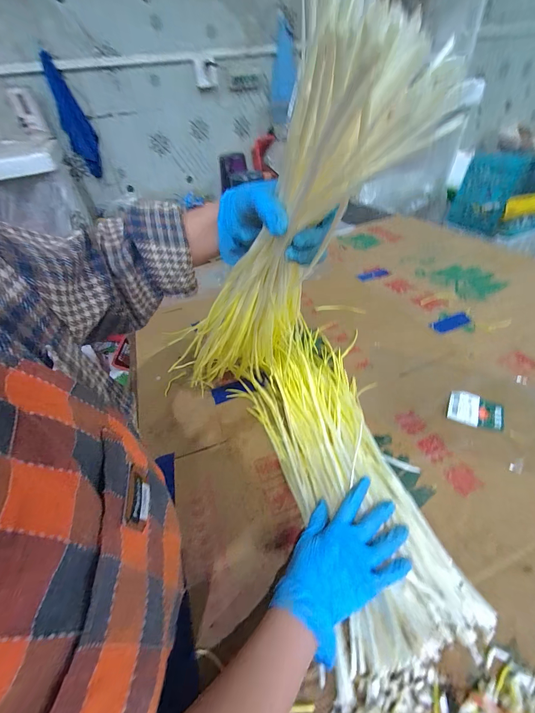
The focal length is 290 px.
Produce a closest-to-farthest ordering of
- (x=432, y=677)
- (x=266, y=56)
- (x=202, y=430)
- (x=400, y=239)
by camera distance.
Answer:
1. (x=432, y=677)
2. (x=202, y=430)
3. (x=400, y=239)
4. (x=266, y=56)

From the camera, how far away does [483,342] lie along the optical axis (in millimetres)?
630

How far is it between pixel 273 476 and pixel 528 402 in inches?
18.25

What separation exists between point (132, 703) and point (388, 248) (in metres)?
1.181

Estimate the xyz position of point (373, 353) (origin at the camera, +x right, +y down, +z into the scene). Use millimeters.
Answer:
(231, -7, 626)

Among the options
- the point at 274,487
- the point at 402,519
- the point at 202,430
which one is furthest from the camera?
the point at 202,430

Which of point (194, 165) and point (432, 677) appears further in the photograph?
point (194, 165)

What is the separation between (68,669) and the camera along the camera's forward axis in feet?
0.433

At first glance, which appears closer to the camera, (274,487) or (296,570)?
(296,570)

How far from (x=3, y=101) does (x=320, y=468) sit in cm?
156.0

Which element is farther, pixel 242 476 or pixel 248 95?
pixel 248 95

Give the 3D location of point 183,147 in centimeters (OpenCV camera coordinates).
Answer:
(-37.3, -92.9, 126.8)

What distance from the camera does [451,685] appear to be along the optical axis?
0.922 ft

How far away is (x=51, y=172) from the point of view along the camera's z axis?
889 millimetres

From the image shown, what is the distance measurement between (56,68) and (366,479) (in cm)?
157.2

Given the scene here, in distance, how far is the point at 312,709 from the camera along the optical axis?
27.5 centimetres

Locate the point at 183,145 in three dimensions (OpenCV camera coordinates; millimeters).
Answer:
(-371, -936, 1267)

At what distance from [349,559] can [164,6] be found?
163.1cm

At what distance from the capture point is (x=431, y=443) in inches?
18.33

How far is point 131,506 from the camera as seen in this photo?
205mm

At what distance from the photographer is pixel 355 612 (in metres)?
0.309

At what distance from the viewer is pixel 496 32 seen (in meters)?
1.619

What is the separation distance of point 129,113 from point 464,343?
1.451 m
